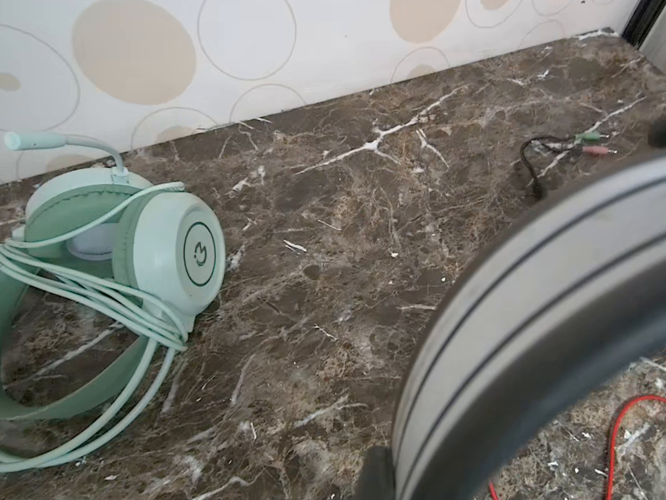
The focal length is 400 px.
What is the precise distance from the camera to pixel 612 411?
1.040 feet

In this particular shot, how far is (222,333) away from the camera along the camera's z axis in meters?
0.384

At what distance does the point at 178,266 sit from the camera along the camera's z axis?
0.329m

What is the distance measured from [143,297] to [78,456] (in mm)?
120

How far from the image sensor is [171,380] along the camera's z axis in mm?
367

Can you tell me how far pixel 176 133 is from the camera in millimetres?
514

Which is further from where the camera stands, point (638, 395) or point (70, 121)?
point (70, 121)

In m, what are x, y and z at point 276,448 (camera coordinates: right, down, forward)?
(-0.041, 0.148, 0.332)

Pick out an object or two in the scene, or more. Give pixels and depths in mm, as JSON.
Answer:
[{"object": "mint-green headset", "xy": [118, 257], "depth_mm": 325}]

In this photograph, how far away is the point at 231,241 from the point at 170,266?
112 millimetres

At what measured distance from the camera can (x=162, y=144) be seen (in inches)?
19.88

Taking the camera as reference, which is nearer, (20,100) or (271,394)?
(271,394)

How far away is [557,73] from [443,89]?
18.9 centimetres

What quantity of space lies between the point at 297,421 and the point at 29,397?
216mm

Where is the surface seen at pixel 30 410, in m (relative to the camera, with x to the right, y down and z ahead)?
(-0.210, 0.106, 0.328)

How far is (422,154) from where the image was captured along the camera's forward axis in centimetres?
48.0

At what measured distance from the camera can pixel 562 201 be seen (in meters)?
0.065
